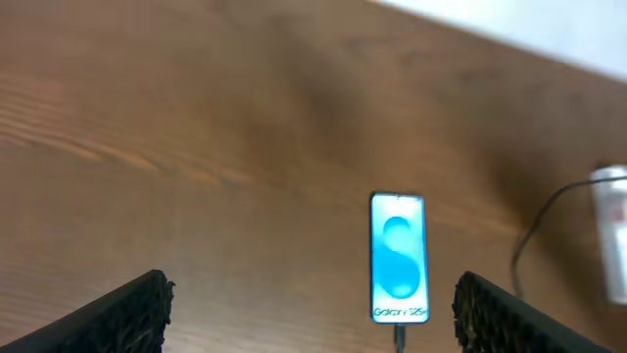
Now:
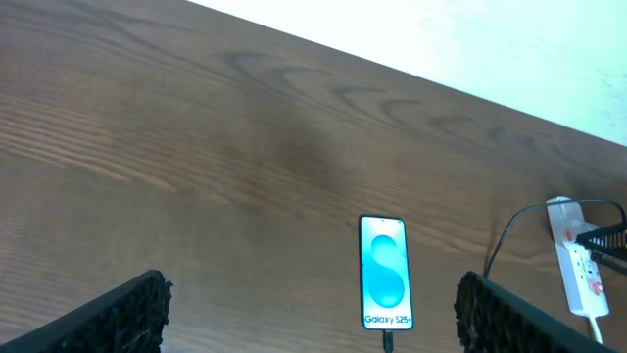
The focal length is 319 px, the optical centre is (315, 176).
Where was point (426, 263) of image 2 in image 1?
[447, 246]
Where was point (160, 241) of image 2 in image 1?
[141, 229]
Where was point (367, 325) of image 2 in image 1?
[377, 318]
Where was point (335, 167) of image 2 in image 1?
[343, 136]
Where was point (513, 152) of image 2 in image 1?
[557, 112]
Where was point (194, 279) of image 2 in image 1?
[181, 272]
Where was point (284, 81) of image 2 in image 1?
[283, 32]
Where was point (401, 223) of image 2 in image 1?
[420, 200]
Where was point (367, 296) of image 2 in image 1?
[378, 286]
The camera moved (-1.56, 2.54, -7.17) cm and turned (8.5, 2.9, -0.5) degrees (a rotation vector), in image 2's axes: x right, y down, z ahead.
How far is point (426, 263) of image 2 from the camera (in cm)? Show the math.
In image 1: (447, 246)
Lens distortion: small
Corrected for the turn = (447, 246) rotated by (-8.5, -2.9, 0.5) degrees = (433, 297)
Disparity in y = 297 - 263 = 34 px
Pixels from centre = 297 - 176 = 121 px
Depth = (focal length × move down - pixels from centre × move ahead) / disparity = (319 × 2.54 - 121 × (-7.17)) / 34 = (810.26 - (-867.57)) / 34 = 1677.83 / 34 = 49.3 cm
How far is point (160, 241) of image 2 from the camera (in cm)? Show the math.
In image 1: (141, 229)
Lens distortion: small
Corrected for the turn = (141, 229) rotated by (-8.5, -2.9, 0.5) degrees = (112, 280)
Disparity in x = 112 - 160 = -48 px
Pixels from centre = 112 - 315 = -203 px
Depth = (focal length × move right - pixels from centre × move ahead) / disparity = (319 × (-1.56) - (-203) × (-7.17)) / (-48) = (-497.64 - 1455.51) / (-48) = -1953.15 / (-48) = 40.7 cm
